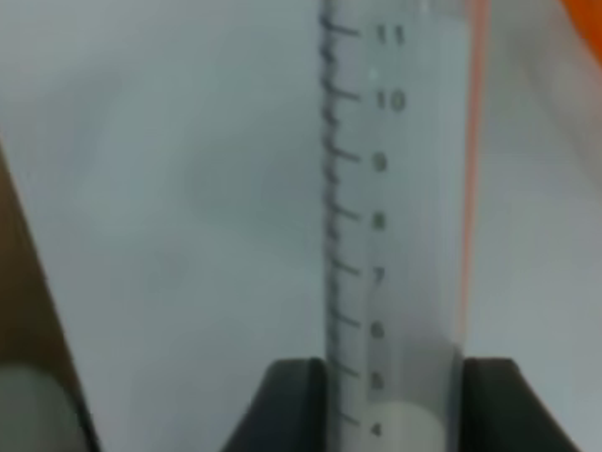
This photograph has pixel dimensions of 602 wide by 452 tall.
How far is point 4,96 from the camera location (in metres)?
0.403

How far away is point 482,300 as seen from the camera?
13.20 inches

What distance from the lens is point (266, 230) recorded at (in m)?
0.362

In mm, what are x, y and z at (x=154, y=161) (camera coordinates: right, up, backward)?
(-54, 24, -380)

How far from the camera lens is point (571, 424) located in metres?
0.318

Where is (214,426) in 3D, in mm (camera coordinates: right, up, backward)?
(-28, -66, -345)

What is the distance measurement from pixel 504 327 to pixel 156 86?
160 millimetres

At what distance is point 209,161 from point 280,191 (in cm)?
3.0

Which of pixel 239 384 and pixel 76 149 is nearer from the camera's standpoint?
pixel 239 384

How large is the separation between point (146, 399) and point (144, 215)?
2.60 inches

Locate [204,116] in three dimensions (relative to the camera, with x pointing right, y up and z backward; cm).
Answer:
(-3.6, 4.1, -38.1)

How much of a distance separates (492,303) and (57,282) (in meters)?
0.156

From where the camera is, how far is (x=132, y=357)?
0.360m

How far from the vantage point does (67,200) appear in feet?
1.259

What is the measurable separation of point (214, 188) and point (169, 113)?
3.6 cm

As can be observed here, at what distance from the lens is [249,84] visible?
0.380 meters

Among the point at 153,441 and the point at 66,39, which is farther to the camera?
the point at 66,39

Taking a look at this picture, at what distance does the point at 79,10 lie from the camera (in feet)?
1.335

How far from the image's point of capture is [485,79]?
35.8cm

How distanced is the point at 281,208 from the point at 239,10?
8.3 cm
